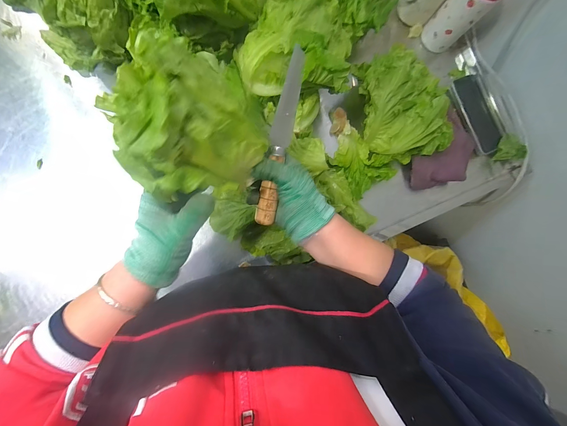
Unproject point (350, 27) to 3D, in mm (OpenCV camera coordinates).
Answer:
(111, -306, 423)

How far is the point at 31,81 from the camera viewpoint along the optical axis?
16.95 inches

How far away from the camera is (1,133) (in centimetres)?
41.9

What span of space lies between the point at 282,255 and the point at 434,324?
0.769 feet

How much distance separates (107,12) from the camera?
365 mm

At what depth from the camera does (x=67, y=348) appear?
0.776 feet

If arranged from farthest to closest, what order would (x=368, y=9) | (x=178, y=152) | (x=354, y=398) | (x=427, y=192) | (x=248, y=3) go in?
(x=427, y=192) > (x=368, y=9) > (x=248, y=3) > (x=178, y=152) > (x=354, y=398)

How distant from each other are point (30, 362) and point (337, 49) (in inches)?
20.15

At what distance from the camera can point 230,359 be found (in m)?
0.193

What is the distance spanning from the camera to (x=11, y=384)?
0.217 metres

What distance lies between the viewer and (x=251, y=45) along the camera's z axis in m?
0.342

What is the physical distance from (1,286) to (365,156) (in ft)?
2.056

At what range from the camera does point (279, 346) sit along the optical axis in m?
0.202

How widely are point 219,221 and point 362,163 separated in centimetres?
27.7

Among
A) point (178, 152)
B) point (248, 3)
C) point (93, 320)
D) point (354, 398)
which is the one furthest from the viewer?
point (248, 3)

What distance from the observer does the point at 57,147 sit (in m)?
0.435

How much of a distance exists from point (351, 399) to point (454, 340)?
4.91 inches

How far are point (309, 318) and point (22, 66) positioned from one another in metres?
0.608

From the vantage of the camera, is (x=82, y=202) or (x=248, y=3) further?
(x=82, y=202)

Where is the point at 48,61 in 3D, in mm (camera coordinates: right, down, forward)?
(-394, -253, 430)

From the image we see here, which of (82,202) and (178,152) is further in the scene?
(82,202)

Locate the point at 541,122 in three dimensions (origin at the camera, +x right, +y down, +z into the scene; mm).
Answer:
(501, -175, 499)

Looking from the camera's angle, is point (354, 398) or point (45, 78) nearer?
point (354, 398)
